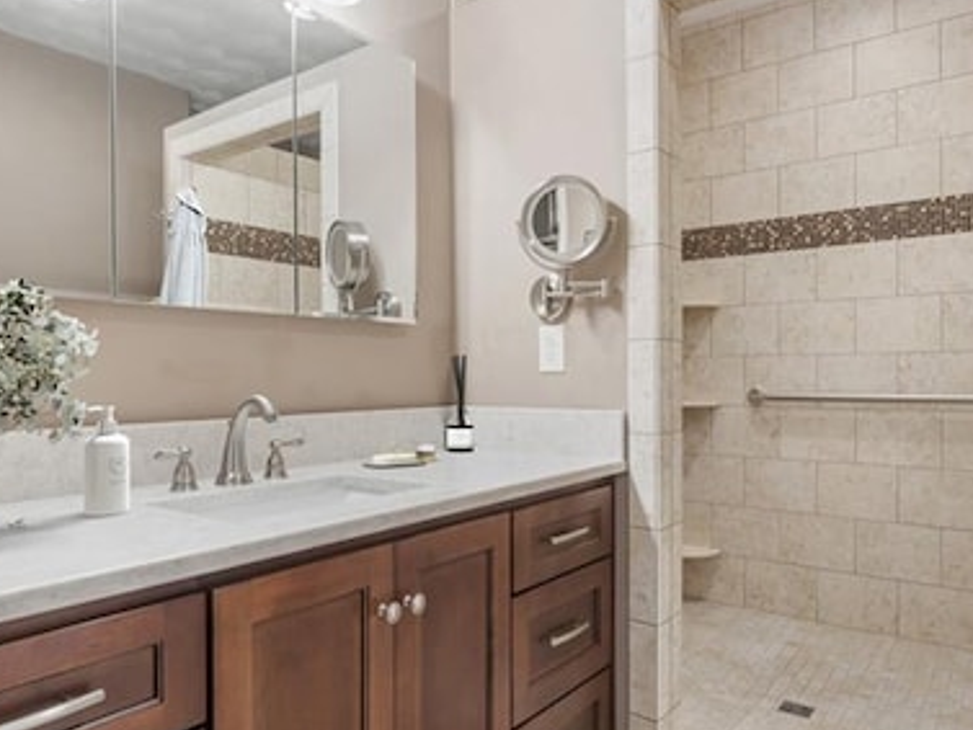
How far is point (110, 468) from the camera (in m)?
1.264
